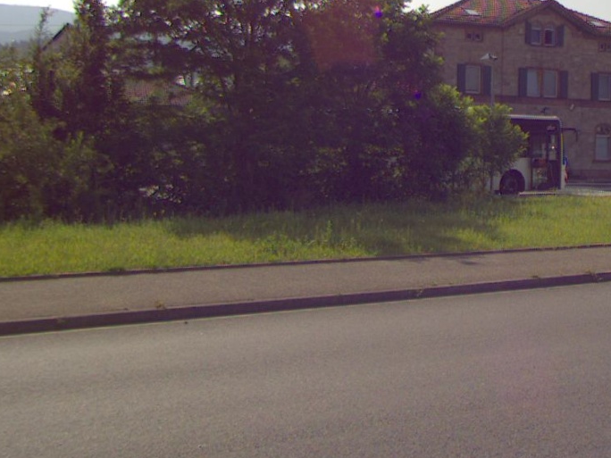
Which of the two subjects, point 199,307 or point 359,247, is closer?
point 199,307

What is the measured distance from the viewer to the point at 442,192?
24.3 metres

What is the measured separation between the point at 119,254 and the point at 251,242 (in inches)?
72.4

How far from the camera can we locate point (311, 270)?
11.1 metres

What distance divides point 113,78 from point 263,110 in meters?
3.29

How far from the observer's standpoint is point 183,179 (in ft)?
66.8

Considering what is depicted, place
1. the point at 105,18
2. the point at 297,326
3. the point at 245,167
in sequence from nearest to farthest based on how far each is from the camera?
the point at 297,326
the point at 105,18
the point at 245,167

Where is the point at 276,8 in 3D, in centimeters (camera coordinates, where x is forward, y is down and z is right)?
(1960, -468, -60)

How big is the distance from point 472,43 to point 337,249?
131 ft

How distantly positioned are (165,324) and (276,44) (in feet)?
44.1

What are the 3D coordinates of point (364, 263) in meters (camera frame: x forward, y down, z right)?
(11.69, 0.44, 0.80)

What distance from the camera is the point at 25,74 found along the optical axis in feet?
61.0

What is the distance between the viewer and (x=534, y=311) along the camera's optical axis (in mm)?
8932

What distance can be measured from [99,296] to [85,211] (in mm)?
7171

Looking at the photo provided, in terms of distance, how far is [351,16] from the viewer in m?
20.6

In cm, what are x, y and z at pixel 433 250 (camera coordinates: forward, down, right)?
(1306, 31, 192)

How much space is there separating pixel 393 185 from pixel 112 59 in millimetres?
8080

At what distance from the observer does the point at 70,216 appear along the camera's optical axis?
48.4ft

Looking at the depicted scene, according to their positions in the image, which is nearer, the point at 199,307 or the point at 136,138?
the point at 199,307

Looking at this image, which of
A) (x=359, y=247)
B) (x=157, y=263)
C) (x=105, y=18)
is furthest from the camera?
(x=105, y=18)

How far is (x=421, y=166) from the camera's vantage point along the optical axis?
25.6 m

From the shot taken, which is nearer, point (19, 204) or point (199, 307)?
point (199, 307)

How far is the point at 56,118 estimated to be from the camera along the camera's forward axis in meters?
16.7
